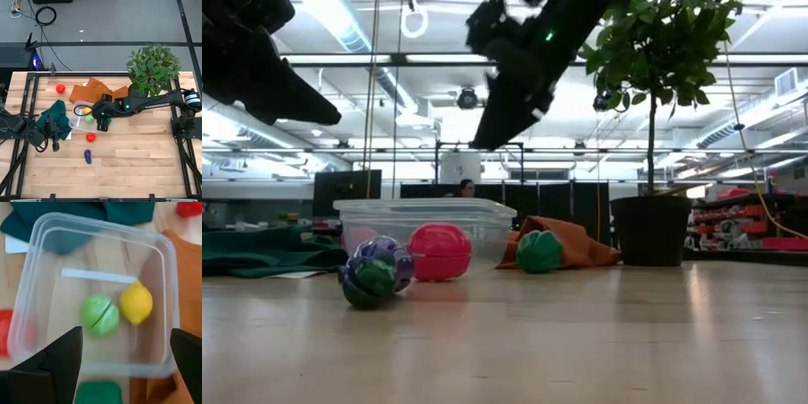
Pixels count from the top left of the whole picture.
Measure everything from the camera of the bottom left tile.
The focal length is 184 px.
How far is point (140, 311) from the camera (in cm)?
22.8
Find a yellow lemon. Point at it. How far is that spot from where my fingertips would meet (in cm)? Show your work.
Where the fingertips would meet: at (126, 336), depth ≈ 10.9 cm
Yellow lemon: at (136, 303), depth ≈ 22.8 cm
Ahead = object depth − fingertip depth = 22.8 − 10.9 = 11.9 cm
Right of the fingertips ≈ 2.4 cm
Down from the fingertips ≈ -2.1 cm
Distance = √(ahead² + right² + down²) = √(11.9² + 2.4² + (-2.1)²) = 12.3 cm
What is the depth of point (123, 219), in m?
0.30
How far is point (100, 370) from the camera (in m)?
0.17
